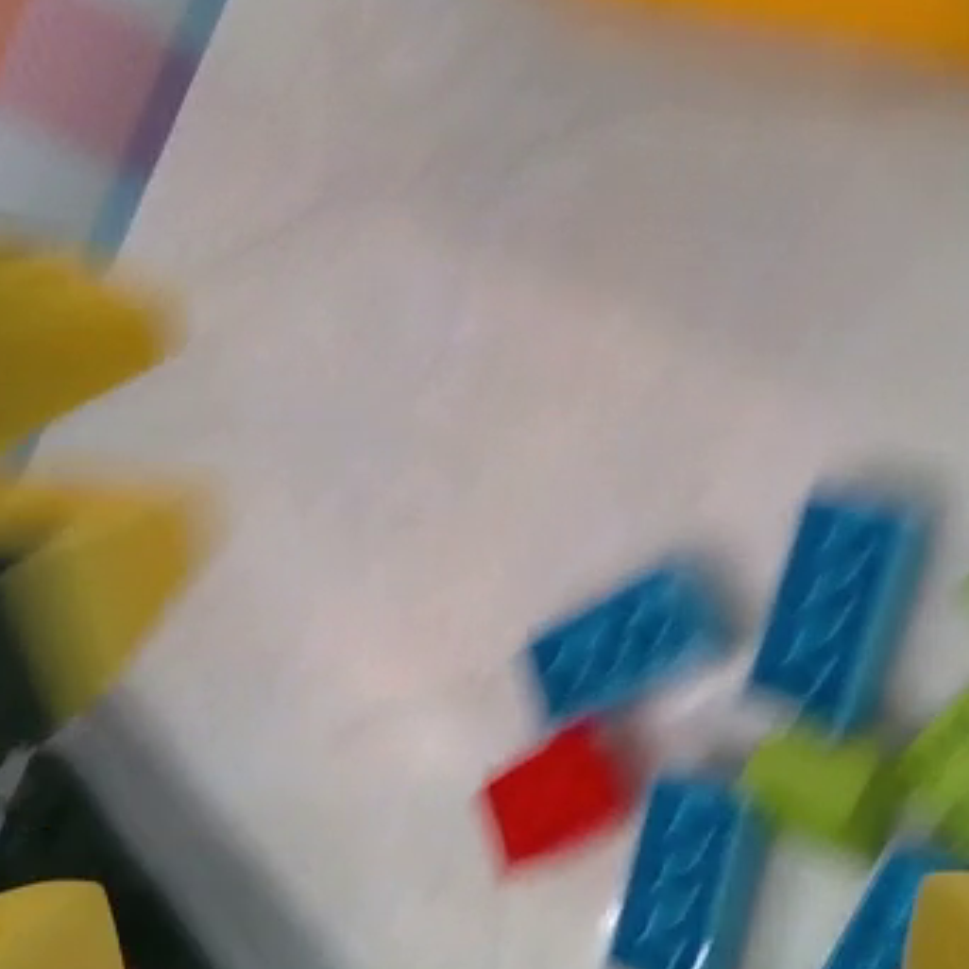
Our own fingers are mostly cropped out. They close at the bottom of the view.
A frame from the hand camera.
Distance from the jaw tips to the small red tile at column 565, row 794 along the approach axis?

8.2 inches.

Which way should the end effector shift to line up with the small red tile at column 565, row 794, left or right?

Right.

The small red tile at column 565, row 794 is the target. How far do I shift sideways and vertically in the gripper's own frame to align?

Right 0.8 inches, down 6.3 inches.

